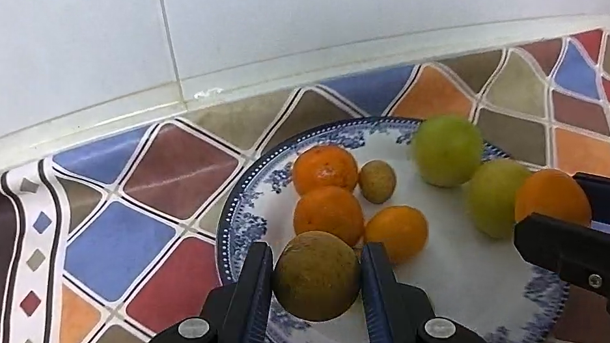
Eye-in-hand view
the brownish-green round fruit seen at <318, 272> width estimate = 25 mm
which nearer the brownish-green round fruit seen at <318, 272> vs the blue-and-white plate seen at <477, 280> = the brownish-green round fruit
straight-line distance the brownish-green round fruit seen at <318, 272> to the blue-and-white plate seen at <477, 280> = 143 mm
